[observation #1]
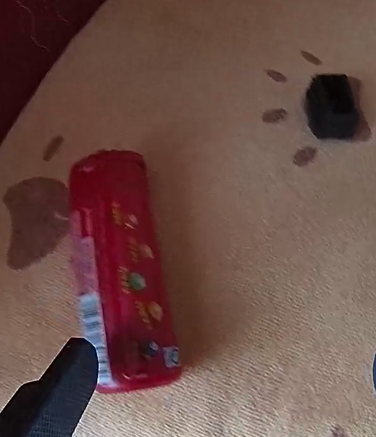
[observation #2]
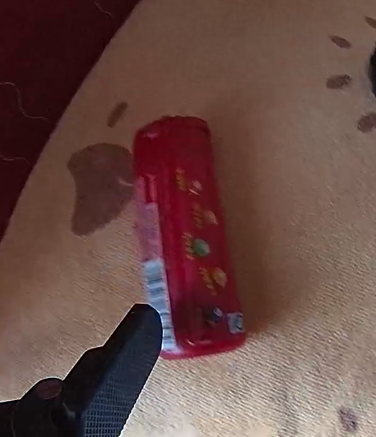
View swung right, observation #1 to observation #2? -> no
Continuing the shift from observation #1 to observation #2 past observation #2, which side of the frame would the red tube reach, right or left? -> right
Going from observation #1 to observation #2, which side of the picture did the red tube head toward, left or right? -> right
